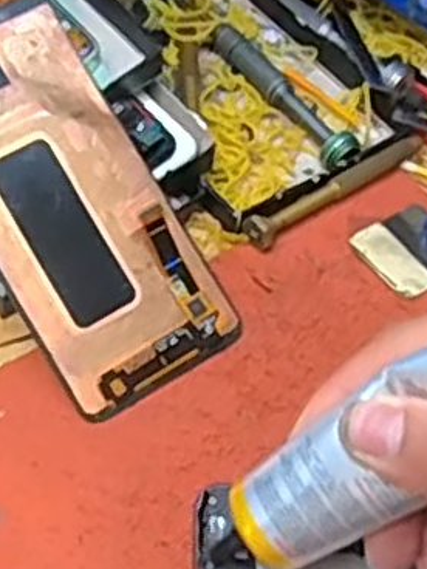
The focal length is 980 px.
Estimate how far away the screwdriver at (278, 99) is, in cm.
43.2
